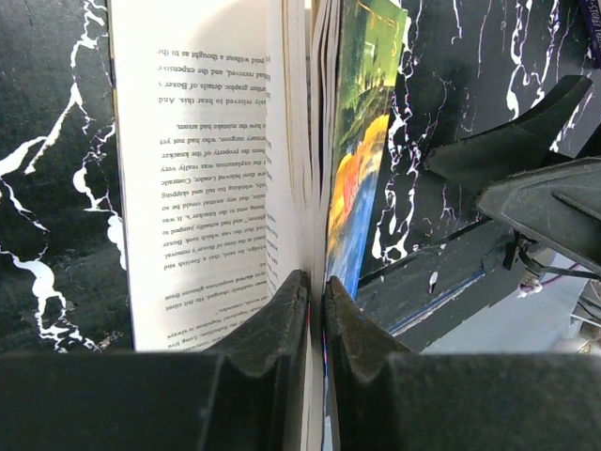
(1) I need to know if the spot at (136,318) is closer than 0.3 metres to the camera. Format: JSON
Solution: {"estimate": true}
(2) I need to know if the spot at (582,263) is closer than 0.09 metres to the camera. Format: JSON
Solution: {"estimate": false}
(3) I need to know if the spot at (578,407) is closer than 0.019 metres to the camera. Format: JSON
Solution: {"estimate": false}
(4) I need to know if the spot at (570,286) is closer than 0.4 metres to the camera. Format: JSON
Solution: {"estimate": false}
